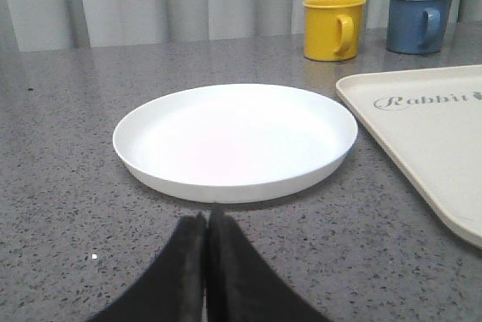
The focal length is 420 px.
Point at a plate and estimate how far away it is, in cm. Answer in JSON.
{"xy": [230, 143], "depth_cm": 34.2}
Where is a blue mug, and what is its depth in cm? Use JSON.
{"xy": [418, 11], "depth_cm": 51.7}
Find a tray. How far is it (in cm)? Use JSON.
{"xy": [422, 114], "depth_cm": 36.6}
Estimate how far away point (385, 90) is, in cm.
42.7
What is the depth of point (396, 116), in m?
0.37
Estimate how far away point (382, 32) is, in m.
0.67
